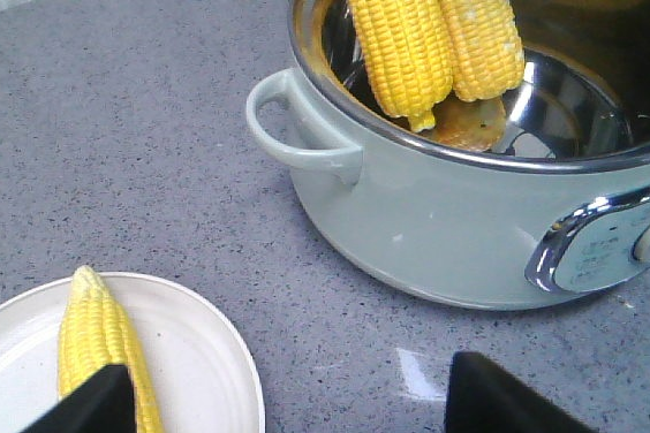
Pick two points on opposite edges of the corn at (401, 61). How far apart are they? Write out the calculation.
Real size ~ 5.0 cm
Opposite edges: (367, 70), (450, 50)
Apparent size = sqrt((450 - 367)**2 + (70 - 50)**2) = 85 px
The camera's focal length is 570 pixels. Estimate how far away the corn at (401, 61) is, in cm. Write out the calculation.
Depth = focal length * real size / apparent size = 570 * 5.0 / 85 = 33.5 cm
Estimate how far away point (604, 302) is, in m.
0.35
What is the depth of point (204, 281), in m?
0.38
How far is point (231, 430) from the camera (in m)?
0.31
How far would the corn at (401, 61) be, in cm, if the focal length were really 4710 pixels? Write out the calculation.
Depth = focal length * real size / apparent size = 4710 * 5.0 / 85 = 277.1 cm
